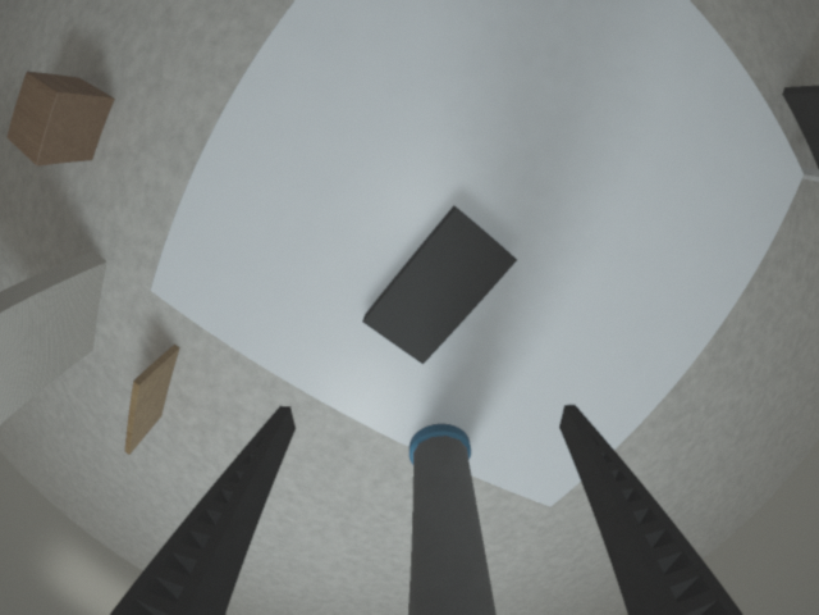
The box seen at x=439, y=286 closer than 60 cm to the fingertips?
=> Yes.
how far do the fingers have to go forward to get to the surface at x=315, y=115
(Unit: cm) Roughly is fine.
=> 30 cm.
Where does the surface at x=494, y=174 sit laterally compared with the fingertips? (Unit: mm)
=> 74 mm right.
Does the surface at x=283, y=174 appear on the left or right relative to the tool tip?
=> Left.
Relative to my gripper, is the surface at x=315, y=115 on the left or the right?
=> Left.
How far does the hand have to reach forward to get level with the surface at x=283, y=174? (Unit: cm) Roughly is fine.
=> 30 cm.
